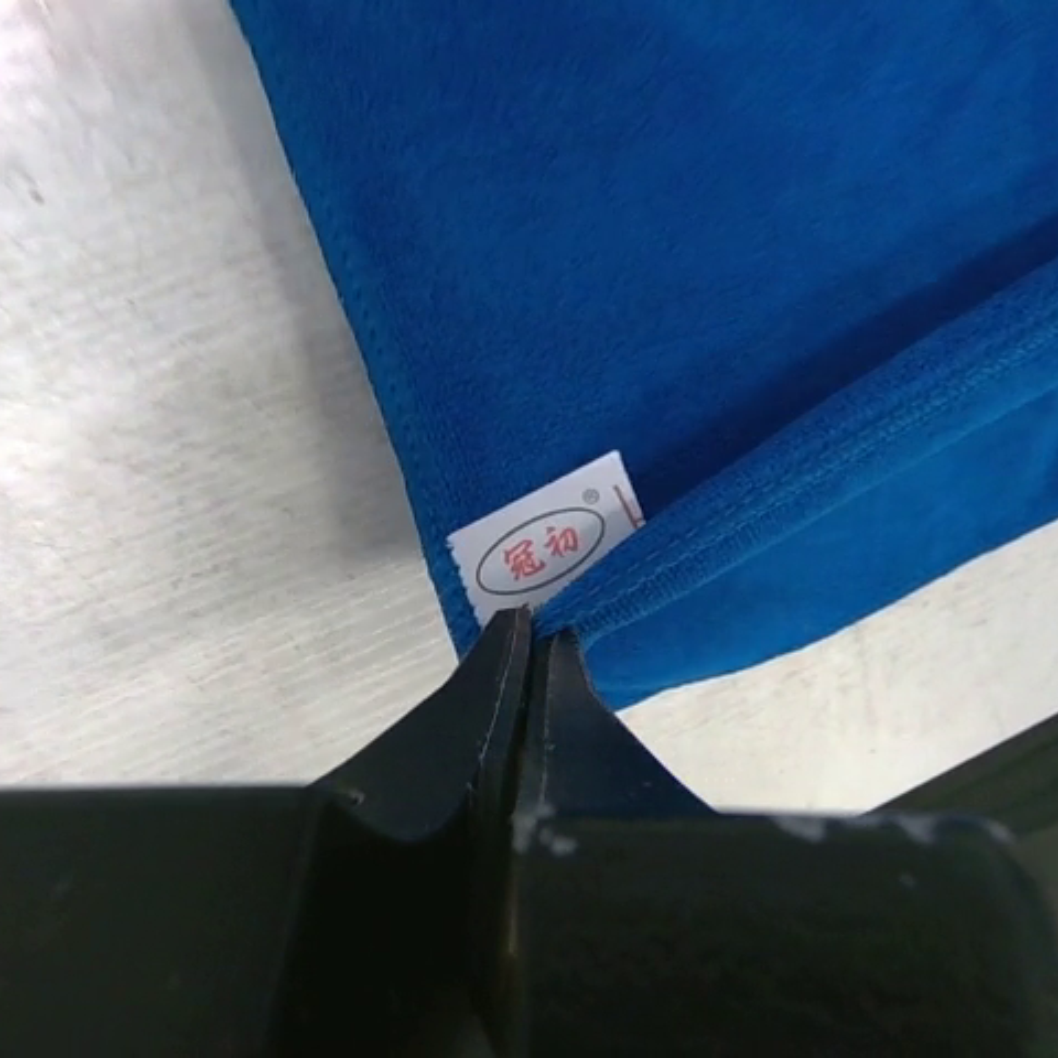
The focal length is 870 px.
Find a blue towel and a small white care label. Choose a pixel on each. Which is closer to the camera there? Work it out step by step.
Blue towel: at (891, 276), depth ≈ 17.6 cm
Small white care label: at (538, 541), depth ≈ 14.8 cm
Compare the depths: 14.8 < 17.6
Answer: small white care label
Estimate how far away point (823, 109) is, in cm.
15.8
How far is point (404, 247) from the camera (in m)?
0.146
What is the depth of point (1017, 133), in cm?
17.5
